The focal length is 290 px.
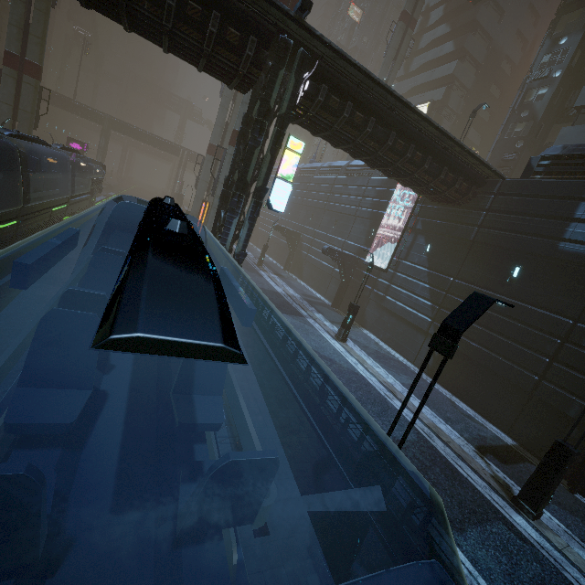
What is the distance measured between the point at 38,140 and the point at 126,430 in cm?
2084

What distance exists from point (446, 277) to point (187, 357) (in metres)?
19.4

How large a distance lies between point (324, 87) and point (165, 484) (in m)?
13.8

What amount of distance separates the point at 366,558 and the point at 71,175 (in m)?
26.4

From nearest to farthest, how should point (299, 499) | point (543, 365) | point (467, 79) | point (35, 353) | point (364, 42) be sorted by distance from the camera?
1. point (35, 353)
2. point (299, 499)
3. point (543, 365)
4. point (467, 79)
5. point (364, 42)

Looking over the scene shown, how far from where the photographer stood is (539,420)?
1286cm

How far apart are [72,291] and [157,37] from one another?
40.3 ft

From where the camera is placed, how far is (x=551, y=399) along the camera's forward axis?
12.5m

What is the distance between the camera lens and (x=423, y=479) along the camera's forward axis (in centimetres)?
873

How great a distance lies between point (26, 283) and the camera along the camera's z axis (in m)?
2.64

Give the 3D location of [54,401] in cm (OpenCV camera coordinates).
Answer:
(-194, 89, 238)

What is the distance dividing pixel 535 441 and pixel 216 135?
33.0m

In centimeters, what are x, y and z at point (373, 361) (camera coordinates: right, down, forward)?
(464, 396, 1678)

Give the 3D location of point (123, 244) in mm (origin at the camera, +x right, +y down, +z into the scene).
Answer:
(-3453, -982, 5988)

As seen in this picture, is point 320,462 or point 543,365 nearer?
point 320,462

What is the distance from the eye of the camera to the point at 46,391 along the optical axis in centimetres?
244

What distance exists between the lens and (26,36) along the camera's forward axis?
2197cm

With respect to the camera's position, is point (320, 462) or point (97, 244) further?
point (320, 462)

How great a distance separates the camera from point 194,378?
3.03 meters

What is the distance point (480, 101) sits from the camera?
38.7 metres

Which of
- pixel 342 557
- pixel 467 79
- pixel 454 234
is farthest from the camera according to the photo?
pixel 467 79

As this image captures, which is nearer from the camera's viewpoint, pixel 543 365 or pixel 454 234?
pixel 543 365

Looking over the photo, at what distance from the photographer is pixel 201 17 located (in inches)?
381
